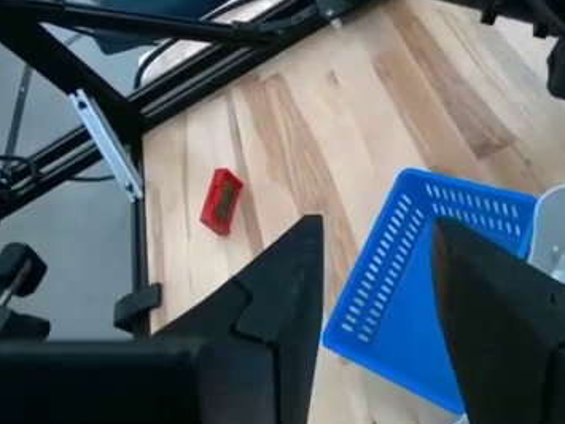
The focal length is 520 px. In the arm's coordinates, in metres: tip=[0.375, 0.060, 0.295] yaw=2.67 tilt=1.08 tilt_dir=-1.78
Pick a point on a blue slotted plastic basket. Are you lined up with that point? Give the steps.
Blue slotted plastic basket: pixel (384, 332)
Where the gripper would land if lowered vertically: below the picture
Offset right in the picture ≈ -0.109 m
Offset up in the picture ≈ 0.088 m
Picture right, in the arm's axes = (cos(yaw), sin(yaw)) = (cos(2.67), sin(2.67)) = (-0.891, 0.454)
Picture up, in the arm's axes = (-sin(yaw), cos(yaw)) = (-0.454, -0.891)
Move = offset right * picture right + offset up * picture up = -0.109 * (-0.891, 0.454) + 0.088 * (-0.454, -0.891) = (0.057, -0.128) m
Goal = tip + move = (0.375, 0.060) + (0.057, -0.128) = (0.432, -0.068) m
Length of the move = sqrt(0.057^2 + (-0.128)^2) = 0.140 m
Lined up (within 0.02 m)? 0.140 >= 0.02, so no
